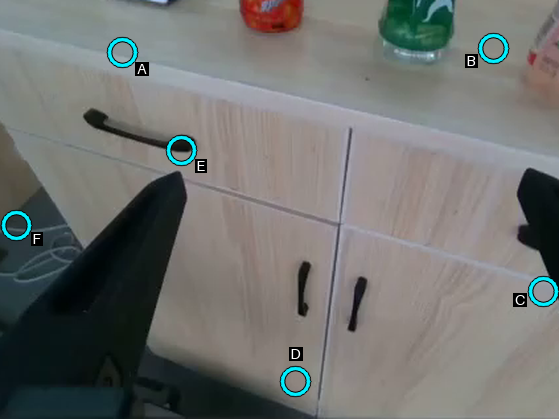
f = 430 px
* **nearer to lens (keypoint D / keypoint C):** keypoint C
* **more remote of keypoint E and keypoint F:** keypoint F
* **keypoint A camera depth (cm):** 42.4
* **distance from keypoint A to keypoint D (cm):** 80.3
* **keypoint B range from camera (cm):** 40.6
